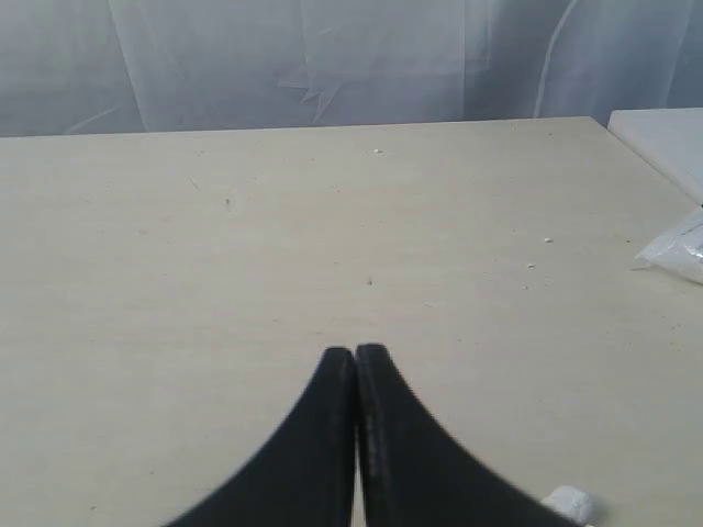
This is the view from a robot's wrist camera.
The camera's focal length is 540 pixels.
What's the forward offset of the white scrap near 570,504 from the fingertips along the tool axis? About 10.0 cm, forward only.
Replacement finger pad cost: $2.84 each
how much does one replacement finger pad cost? A replacement finger pad costs $2.84.
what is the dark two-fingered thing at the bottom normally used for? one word gripping
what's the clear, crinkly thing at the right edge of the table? a clear plastic bag or wrap
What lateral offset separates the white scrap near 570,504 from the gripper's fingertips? I'd say 10.5 cm right.
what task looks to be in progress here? unclear, gripper over a mostly bare table
